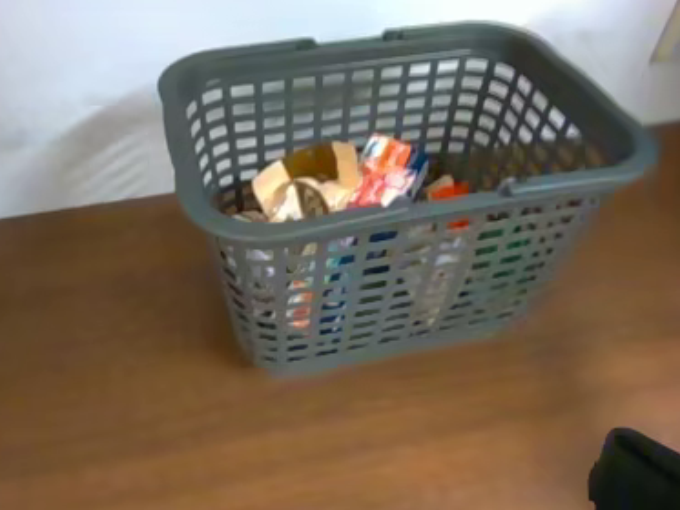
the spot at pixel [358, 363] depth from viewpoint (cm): 69.4
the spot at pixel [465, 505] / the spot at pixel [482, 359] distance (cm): 18.0
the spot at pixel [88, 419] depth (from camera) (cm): 62.3
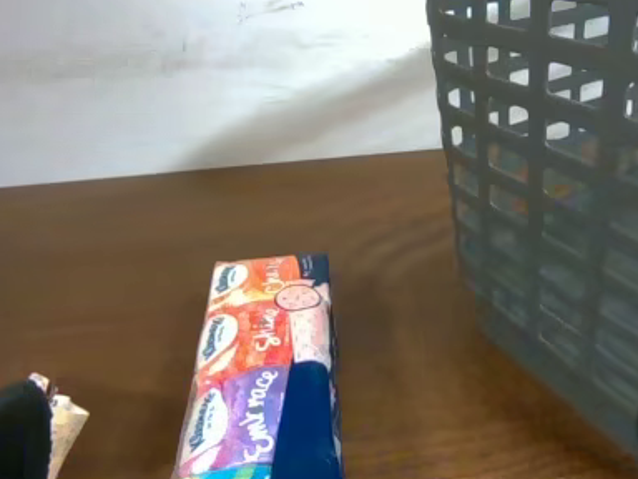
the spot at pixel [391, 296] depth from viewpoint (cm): 39.9
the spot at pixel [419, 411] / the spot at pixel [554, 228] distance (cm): 13.8
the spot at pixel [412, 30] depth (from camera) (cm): 55.2
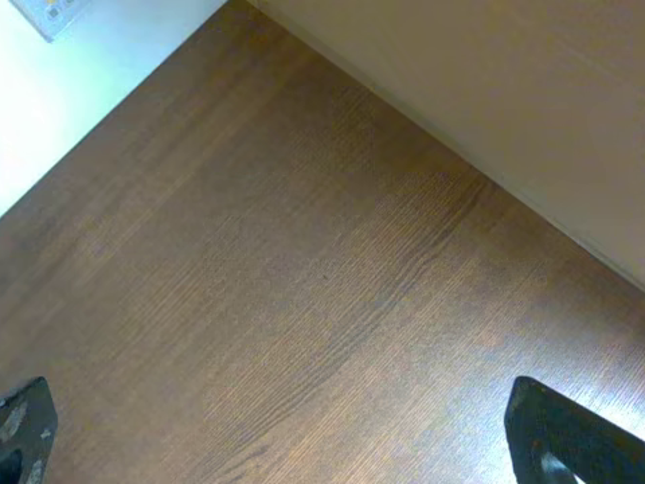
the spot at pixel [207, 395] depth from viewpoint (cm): 44.8
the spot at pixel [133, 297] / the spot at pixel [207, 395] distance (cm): 13.8
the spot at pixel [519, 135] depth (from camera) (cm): 41.6
